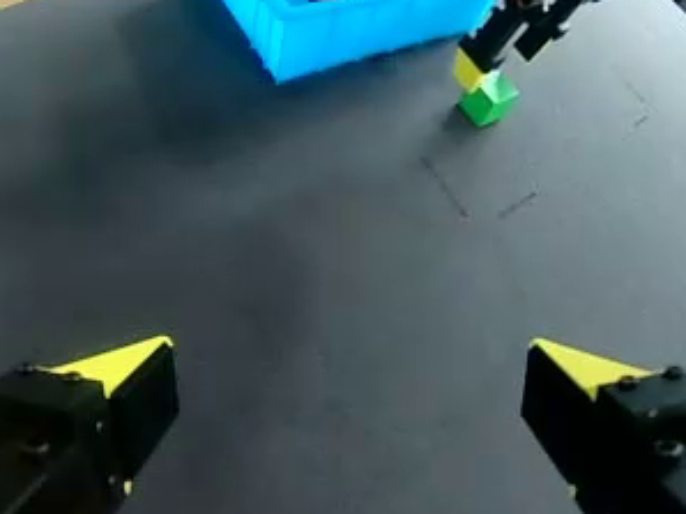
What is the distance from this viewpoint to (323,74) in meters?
0.35

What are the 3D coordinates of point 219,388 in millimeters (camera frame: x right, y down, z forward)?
(-64, 71, 245)

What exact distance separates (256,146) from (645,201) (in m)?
0.33

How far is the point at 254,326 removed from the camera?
0.26m

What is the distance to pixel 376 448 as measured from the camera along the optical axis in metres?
0.25

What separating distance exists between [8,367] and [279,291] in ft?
0.54

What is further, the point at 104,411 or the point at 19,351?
the point at 19,351

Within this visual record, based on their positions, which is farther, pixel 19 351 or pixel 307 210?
pixel 307 210

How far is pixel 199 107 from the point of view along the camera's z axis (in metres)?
0.31

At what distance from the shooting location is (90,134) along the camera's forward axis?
0.29 metres

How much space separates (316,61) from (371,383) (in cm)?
22.9

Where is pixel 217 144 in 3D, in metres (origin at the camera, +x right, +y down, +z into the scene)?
(-0.083, -0.072, 0.305)

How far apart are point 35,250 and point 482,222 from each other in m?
0.29

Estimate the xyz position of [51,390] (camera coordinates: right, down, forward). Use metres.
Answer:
(-0.050, 0.026, 0.072)

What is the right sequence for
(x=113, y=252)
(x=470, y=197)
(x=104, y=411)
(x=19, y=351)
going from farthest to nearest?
(x=470, y=197)
(x=113, y=252)
(x=19, y=351)
(x=104, y=411)

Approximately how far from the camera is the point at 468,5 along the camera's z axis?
1.212 ft

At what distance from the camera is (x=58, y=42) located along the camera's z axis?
1.025 ft

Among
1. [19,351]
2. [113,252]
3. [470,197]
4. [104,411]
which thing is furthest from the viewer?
[470,197]

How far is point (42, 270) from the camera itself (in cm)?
24.5

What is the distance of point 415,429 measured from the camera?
0.26 metres

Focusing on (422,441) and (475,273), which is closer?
(422,441)

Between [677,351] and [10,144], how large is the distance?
0.51 meters

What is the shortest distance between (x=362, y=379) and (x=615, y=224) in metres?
0.24
